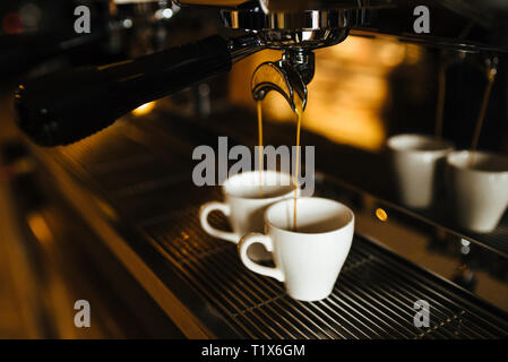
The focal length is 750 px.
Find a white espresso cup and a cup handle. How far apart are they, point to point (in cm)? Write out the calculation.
White espresso cup: at (303, 246), depth ≈ 53.9 cm
Cup handle: at (255, 265), depth ≈ 56.8 cm
Offset across the image ≈ 3.9 cm
Depth offset = 56.8 - 53.9 = 2.9 cm
Straight-line distance = √(offset across the image² + depth offset²) = √(3.9² + 2.9²) = 4.9 cm
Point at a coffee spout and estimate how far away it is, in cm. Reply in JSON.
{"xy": [284, 78], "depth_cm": 52.3}
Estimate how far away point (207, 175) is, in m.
0.801
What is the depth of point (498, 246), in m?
0.568
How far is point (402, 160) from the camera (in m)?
0.664
